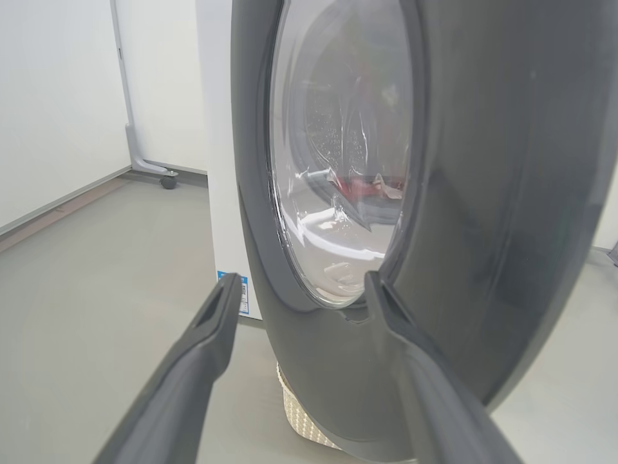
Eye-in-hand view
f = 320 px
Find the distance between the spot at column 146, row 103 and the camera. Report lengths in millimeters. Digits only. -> 1064
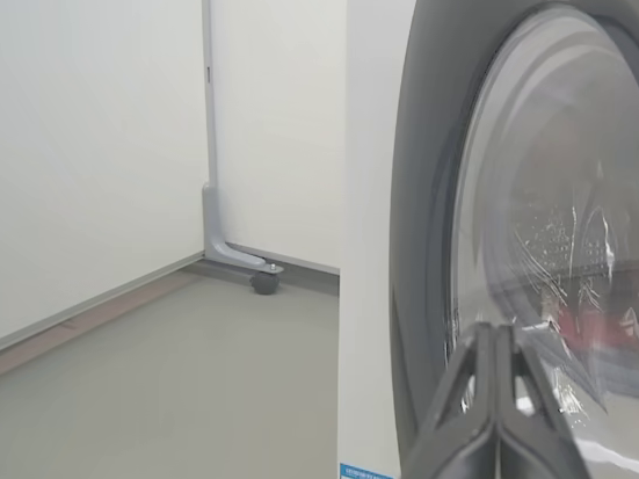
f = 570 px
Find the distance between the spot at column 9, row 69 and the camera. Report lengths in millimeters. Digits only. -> 954
